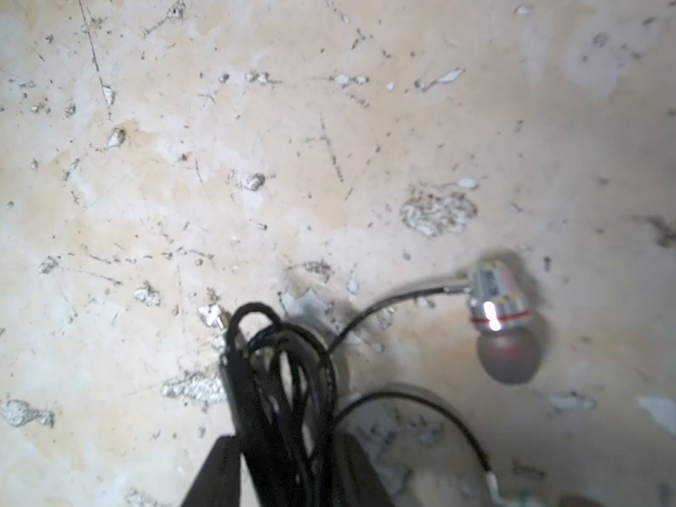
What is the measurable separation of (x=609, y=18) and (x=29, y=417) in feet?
0.647

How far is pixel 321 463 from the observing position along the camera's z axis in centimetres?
9.2

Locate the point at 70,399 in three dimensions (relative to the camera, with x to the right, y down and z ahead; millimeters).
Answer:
(-90, 46, 119)

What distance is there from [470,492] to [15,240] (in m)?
0.162

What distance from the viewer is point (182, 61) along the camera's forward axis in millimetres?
114

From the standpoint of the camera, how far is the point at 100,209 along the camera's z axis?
11.9cm

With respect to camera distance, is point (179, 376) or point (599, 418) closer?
point (599, 418)

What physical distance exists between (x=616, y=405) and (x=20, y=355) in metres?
0.173

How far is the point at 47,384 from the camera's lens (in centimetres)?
12.1

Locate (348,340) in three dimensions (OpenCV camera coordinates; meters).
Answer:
(0.002, 0.020, 0.100)

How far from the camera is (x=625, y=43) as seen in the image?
0.300 feet

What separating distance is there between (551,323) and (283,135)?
0.076m

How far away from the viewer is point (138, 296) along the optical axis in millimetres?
114

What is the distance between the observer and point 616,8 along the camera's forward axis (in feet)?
0.301

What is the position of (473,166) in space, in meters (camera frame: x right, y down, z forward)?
(0.031, -0.019, 0.096)

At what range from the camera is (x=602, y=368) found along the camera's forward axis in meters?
0.090

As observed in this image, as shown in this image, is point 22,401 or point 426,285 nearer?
point 426,285

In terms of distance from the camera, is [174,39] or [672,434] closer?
[672,434]

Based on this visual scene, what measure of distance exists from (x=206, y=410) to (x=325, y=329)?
0.042 metres

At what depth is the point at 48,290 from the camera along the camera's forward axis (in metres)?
0.123

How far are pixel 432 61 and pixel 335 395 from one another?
80 mm
